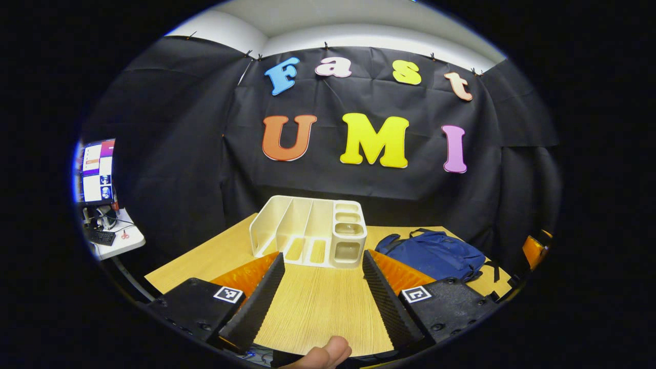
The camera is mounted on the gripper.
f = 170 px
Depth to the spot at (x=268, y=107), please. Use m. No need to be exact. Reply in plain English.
In camera coordinates, the spot at (x=268, y=107) has a depth of 0.76 m.
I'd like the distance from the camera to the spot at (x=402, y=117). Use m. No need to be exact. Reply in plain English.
The spot at (x=402, y=117) has a depth from the camera of 0.70 m.
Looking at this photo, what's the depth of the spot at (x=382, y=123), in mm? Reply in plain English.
The distance between the lens and the spot at (x=382, y=123) is 719 mm.
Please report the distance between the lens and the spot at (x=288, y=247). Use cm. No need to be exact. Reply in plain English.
The camera sees the spot at (x=288, y=247) at a depth of 52 cm.
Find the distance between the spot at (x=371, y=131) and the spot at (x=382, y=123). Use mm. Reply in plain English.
The direct distance between the spot at (x=371, y=131) and the spot at (x=382, y=123) works out to 78 mm.
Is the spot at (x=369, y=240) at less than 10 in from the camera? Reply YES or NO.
NO
